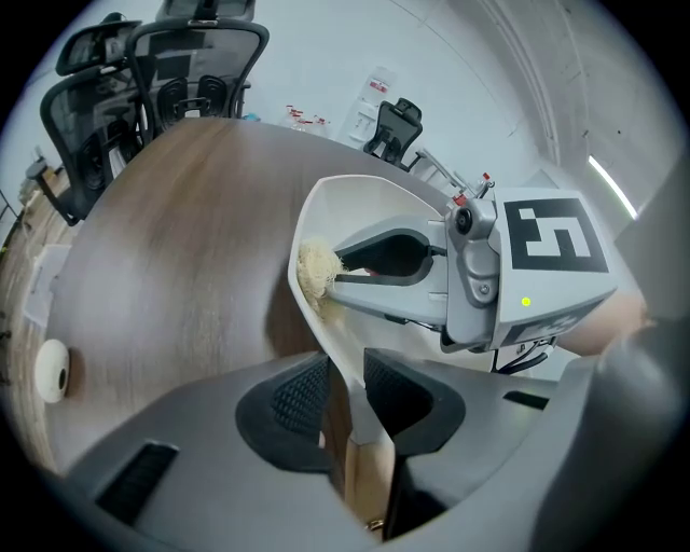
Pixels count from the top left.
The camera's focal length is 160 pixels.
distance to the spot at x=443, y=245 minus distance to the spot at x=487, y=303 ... 3.8 cm.
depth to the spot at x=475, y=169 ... 251.3 cm.
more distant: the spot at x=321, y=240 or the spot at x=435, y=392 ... The spot at x=321, y=240.
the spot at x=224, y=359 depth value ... 12.5 cm.
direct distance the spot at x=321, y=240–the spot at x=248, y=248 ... 11.8 cm.
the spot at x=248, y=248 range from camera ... 18.8 cm.
